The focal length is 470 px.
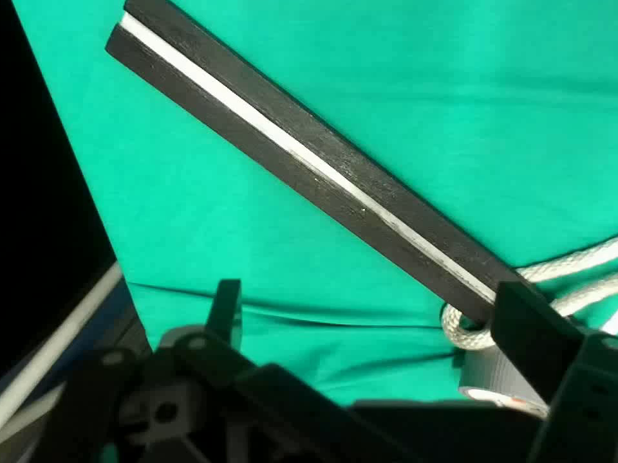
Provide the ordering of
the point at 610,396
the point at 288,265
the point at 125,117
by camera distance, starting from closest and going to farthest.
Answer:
1. the point at 610,396
2. the point at 125,117
3. the point at 288,265

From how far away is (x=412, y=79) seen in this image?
1.353ft

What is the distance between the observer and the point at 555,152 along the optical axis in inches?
17.21

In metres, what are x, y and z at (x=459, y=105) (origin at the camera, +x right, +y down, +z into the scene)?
(0.131, -0.110, 0.421)

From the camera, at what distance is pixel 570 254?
1.590ft

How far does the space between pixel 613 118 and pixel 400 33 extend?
7.79 inches

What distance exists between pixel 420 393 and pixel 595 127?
34.9cm

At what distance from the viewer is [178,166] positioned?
1.511 ft

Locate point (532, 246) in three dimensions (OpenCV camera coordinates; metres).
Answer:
(0.221, 0.015, 0.483)

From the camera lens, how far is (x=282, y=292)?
52.7 centimetres

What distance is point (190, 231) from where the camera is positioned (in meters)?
0.495

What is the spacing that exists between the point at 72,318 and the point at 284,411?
0.779m

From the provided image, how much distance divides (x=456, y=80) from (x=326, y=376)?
362mm

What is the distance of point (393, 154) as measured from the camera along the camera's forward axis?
0.445 meters

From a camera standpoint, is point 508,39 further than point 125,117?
No

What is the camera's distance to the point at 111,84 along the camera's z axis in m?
0.426

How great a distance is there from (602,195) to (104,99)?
47.2 centimetres

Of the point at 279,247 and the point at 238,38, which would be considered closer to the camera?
the point at 238,38

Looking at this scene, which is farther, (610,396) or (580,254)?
(580,254)

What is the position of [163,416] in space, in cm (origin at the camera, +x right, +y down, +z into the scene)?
(-3.5, 4.4, 11.0)

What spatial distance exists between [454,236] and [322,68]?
0.202 meters

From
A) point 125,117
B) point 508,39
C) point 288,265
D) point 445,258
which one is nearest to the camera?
point 508,39

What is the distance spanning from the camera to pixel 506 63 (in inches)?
15.90
